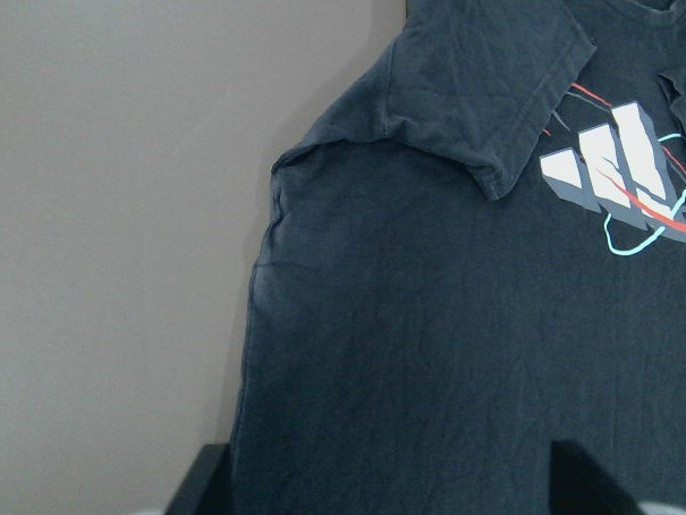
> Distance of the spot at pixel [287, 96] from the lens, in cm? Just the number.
33.7
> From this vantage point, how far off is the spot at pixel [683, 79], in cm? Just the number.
45.6
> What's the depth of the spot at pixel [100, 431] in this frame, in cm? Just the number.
25.9
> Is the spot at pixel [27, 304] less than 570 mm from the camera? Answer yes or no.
Yes.
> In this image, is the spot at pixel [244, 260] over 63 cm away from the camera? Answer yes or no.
No.
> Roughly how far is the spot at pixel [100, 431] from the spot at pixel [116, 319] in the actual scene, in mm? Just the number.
55
